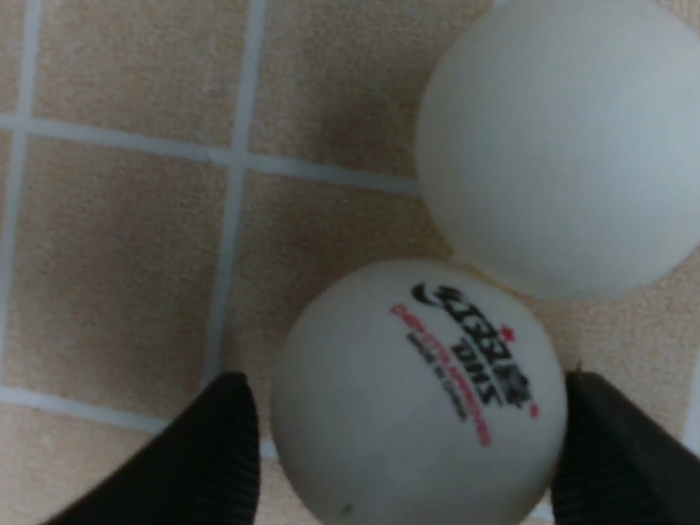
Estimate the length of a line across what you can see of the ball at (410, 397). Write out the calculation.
Real size ≈ 3.8 cm
Edge pixels: (271, 397), (564, 397)
Size in pixels = 564 − 271 = 293 px
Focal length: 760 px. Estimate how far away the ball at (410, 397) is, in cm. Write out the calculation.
Depth = focal length × real size ÷ size in pixels = 760 × 3.8 ÷ 293 = 9.9 cm
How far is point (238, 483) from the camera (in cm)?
10.3
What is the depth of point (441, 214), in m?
0.10
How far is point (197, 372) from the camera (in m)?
0.14
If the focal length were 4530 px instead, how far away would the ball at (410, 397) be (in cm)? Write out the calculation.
Depth = focal length × real size ÷ size in pixels = 4530 × 3.8 ÷ 293 = 58.8 cm
